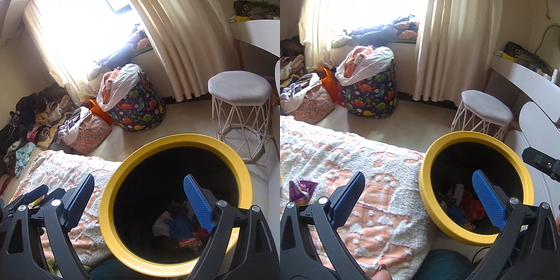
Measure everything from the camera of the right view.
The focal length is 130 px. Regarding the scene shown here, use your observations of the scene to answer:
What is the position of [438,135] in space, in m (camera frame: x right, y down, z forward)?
(0.155, -0.041, 1.121)

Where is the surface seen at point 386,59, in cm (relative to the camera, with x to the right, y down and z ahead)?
(-25.5, -61.9, 86.4)

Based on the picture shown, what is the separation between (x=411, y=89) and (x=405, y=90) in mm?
69

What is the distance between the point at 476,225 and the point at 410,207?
27.9cm

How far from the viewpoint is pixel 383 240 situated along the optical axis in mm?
154

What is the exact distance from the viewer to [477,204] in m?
0.36

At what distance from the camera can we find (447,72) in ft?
3.54

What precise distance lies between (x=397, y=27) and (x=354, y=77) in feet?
2.28

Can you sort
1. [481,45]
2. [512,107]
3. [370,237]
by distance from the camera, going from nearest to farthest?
[370,237] < [481,45] < [512,107]

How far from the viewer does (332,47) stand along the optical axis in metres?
1.01

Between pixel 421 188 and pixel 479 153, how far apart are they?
0.712 ft

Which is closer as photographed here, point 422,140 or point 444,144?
point 444,144

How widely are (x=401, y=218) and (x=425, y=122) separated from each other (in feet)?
3.50

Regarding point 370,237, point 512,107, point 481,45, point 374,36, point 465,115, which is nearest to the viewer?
point 370,237

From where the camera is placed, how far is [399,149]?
30.8cm

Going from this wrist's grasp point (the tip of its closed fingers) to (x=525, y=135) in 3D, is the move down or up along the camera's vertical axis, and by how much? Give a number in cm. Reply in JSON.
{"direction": "up", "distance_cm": 5.1}

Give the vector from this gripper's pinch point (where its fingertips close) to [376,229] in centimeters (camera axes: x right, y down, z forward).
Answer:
(-6.3, 10.9, 3.3)

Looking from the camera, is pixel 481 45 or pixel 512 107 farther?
pixel 512 107

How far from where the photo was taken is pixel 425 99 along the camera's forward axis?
1242 millimetres

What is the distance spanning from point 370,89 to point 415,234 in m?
0.99

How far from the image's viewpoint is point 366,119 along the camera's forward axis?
113.9 cm

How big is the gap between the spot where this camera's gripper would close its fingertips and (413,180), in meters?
0.13

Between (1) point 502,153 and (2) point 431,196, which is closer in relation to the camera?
(2) point 431,196

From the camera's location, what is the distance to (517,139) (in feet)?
1.94

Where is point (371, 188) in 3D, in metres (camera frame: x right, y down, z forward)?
(-0.084, 0.087, 0.213)

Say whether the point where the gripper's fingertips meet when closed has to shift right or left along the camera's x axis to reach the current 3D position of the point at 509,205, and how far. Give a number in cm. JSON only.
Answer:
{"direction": "right", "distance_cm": 5.8}

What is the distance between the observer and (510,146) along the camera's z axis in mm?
656
